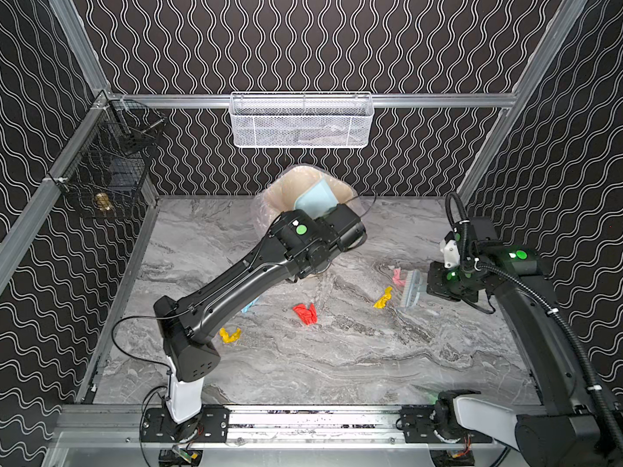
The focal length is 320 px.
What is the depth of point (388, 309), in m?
0.95
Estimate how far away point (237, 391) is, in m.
0.81
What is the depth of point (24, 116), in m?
0.66
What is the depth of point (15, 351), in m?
0.65
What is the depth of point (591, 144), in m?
0.72
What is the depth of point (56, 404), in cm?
76.5
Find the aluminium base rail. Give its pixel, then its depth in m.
(78, 426), 0.771 m
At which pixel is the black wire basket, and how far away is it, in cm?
(105, 170), 94.1 cm
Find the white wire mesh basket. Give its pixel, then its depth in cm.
(293, 120), 104.4 cm
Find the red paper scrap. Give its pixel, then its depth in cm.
(308, 315), 91.1 cm
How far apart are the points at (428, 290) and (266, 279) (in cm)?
38.2
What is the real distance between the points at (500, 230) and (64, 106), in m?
1.28
